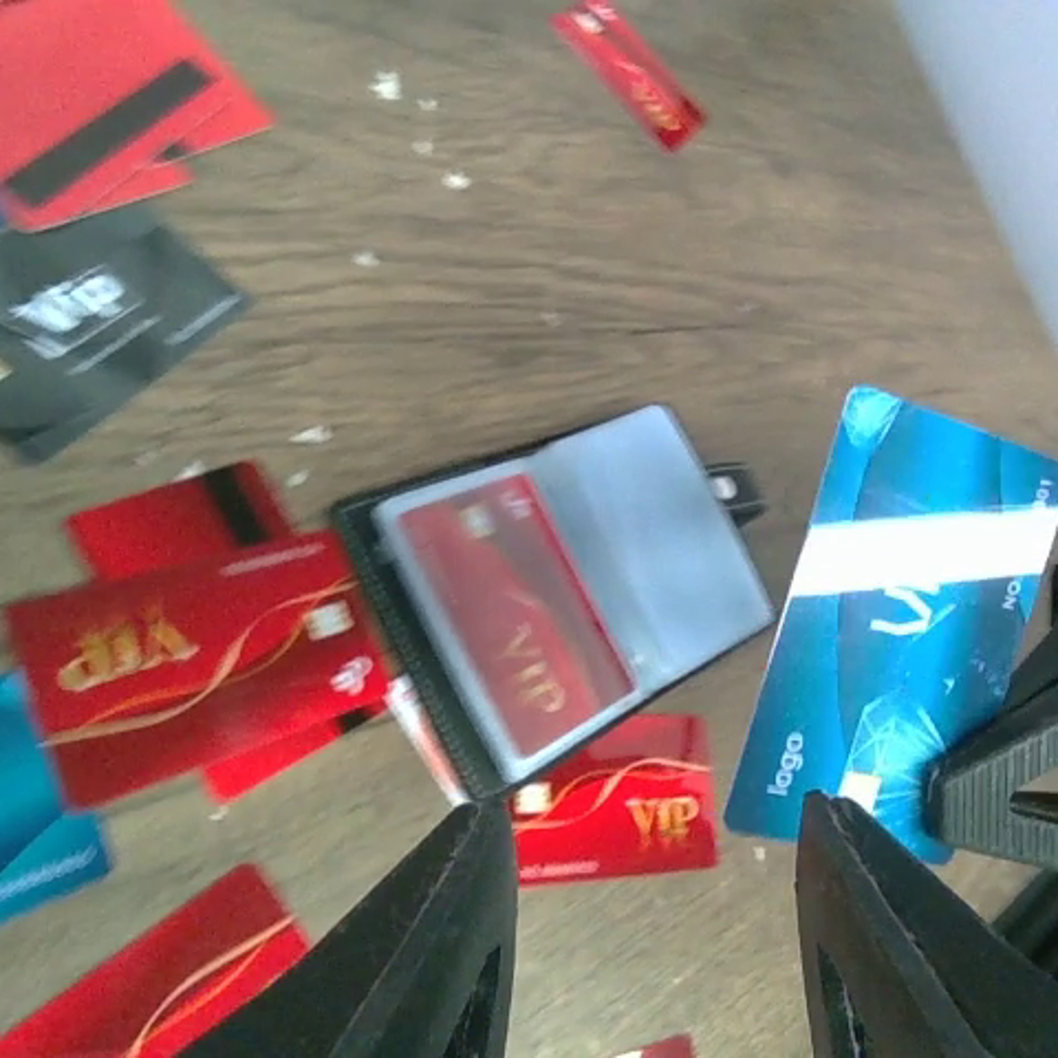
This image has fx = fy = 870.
**After turning the image 90 degrees clockwise, is the blue VIP card at (935, 519) above or below the red credit card at (175, 671)?
1) above 2) below**
2

**From the camera, which is not to the right of the other, the blue VIP card at (935, 519) or the red credit card at (175, 671)?
1) the red credit card 2) the blue VIP card**
1

